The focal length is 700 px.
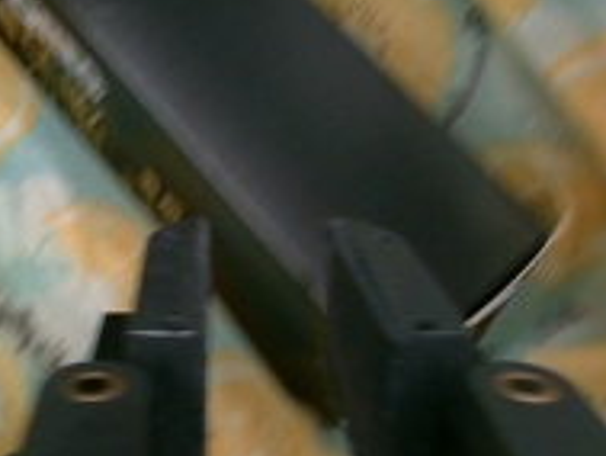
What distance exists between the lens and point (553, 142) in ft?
0.520

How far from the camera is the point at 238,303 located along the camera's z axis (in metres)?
0.144

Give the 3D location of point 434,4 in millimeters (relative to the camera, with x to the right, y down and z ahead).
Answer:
(30, -53, 171)

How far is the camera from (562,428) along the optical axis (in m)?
0.066

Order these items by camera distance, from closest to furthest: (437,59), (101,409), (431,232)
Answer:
(101,409)
(431,232)
(437,59)

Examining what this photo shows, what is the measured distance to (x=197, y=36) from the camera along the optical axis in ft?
0.481

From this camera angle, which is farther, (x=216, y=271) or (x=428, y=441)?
(x=216, y=271)

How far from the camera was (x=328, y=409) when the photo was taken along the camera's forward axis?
0.445 feet

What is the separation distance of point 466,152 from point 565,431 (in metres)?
0.088

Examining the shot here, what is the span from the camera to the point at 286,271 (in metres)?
0.130

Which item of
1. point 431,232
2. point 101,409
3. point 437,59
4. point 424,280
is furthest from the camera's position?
point 437,59

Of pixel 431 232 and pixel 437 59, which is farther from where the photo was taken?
pixel 437 59

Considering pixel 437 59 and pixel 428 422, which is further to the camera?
pixel 437 59

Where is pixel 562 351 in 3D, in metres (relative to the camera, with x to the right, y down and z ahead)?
(0.051, 0.025, 0.147)

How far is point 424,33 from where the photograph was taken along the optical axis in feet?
0.573

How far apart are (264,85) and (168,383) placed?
0.273ft

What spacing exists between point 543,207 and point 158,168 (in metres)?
0.083

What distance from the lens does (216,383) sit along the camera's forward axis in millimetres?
136

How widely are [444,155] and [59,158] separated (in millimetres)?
80

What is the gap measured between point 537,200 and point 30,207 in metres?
0.109

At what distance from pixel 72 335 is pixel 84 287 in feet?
0.048

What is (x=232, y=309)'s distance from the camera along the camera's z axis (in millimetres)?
148

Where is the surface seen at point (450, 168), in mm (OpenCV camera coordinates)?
(29, -12, 144)
